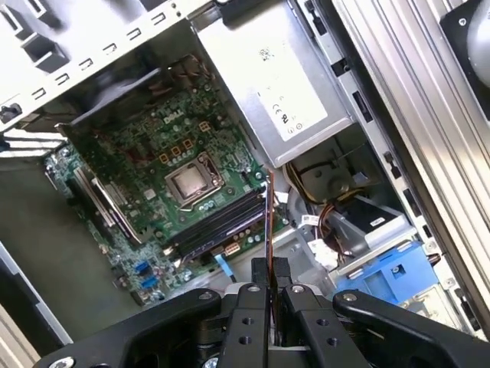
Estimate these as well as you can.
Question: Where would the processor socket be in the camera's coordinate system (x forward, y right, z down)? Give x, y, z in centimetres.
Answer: 40.0, -6.3, -1.0

